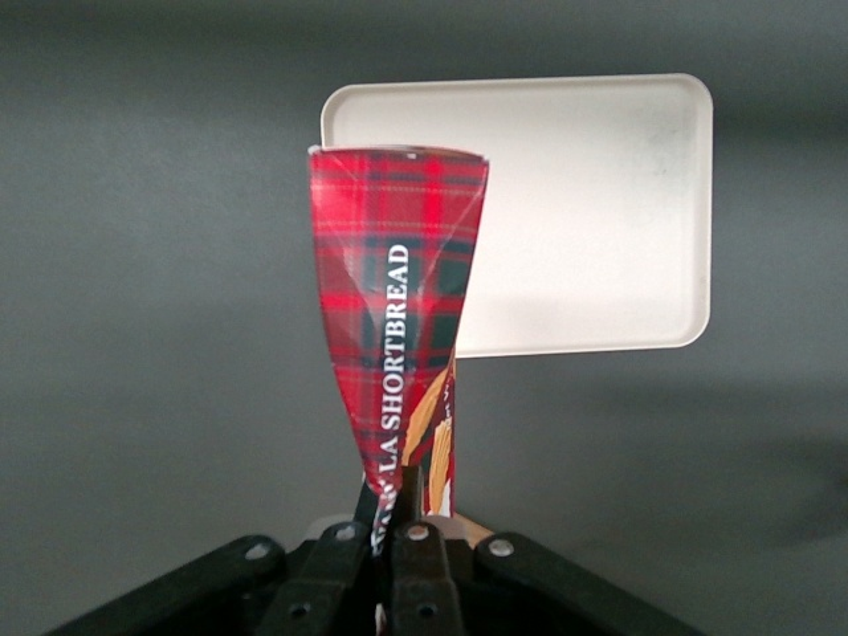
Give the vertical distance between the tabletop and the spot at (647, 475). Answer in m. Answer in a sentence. Its height is 0.000 meters.
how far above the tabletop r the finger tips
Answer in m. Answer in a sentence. The tips are 0.355 meters up.
